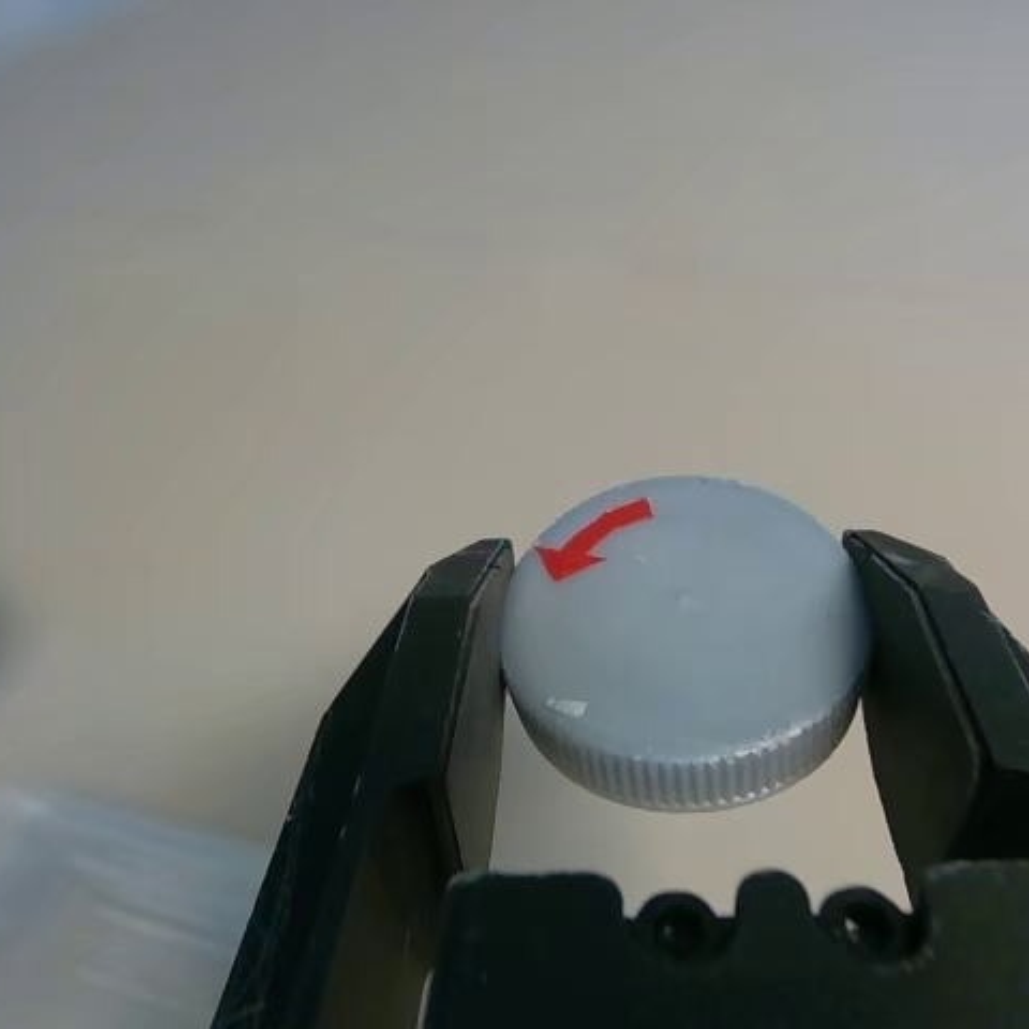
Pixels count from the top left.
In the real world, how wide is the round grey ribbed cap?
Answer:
4.7cm
